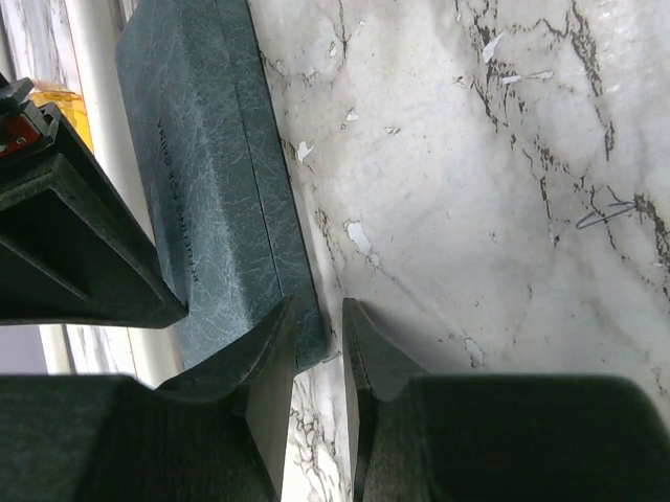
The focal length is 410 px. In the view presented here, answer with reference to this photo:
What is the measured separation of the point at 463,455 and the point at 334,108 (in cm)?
13.2

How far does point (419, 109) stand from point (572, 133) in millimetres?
43

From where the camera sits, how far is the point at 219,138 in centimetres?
15.1

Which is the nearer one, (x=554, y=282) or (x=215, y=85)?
(x=554, y=282)

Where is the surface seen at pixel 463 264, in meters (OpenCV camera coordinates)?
(0.036, 0.002, 0.118)

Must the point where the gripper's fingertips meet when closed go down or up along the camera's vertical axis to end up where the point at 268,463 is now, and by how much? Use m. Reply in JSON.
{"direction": "down", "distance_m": 0.029}

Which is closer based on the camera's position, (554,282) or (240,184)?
(554,282)

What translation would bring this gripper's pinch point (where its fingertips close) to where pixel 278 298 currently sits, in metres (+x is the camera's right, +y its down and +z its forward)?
(-0.016, -0.003, 0.006)

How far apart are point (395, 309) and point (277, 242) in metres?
0.05

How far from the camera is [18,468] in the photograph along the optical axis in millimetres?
29

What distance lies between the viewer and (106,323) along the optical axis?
6.01 inches

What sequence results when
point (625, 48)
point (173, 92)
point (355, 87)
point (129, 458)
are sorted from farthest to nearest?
point (173, 92) > point (355, 87) > point (625, 48) > point (129, 458)

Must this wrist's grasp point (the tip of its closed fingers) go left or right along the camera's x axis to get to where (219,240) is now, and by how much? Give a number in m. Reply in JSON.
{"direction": "left", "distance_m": 0.037}

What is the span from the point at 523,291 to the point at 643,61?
0.185ft

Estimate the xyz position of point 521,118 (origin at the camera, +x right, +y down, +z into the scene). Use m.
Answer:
(0.045, -0.034, 0.100)

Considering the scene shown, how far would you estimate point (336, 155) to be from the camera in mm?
146

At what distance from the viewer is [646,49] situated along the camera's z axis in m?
0.08

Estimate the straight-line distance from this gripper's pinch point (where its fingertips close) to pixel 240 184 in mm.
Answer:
54

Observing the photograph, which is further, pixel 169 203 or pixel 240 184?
pixel 169 203

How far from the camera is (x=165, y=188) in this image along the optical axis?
0.17 meters

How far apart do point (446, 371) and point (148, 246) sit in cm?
13.3

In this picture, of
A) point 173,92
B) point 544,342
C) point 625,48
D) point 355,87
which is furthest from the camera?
point 173,92

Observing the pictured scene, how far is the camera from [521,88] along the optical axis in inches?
3.91

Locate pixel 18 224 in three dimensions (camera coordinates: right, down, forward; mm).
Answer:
(-96, -10, 122)

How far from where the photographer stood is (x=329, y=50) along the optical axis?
141 millimetres

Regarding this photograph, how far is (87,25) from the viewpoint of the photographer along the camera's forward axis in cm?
24.4

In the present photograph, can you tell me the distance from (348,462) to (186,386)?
121mm
